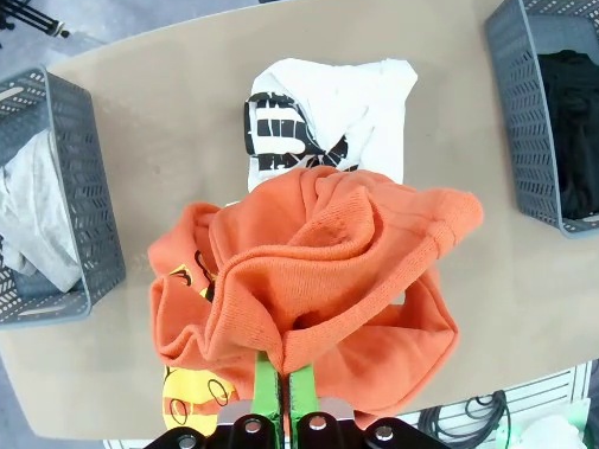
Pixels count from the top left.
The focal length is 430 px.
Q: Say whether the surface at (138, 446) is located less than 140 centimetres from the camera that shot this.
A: Yes
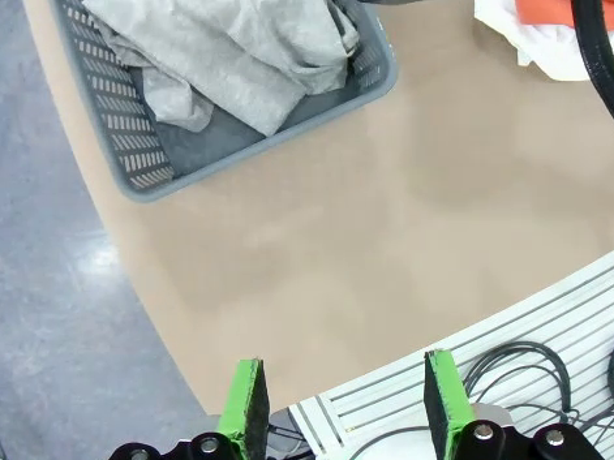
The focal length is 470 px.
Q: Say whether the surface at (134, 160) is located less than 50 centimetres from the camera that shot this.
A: Yes
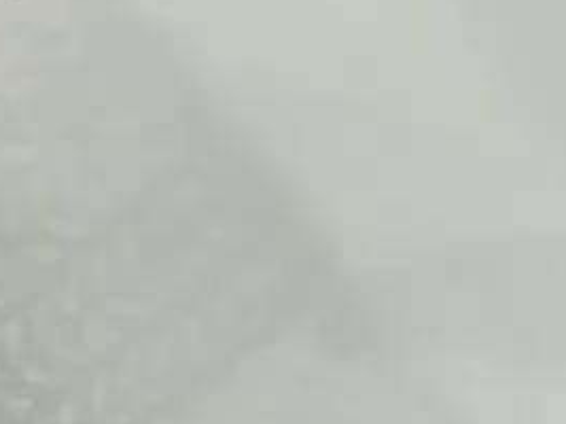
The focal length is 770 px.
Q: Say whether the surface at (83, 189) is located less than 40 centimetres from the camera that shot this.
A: Yes
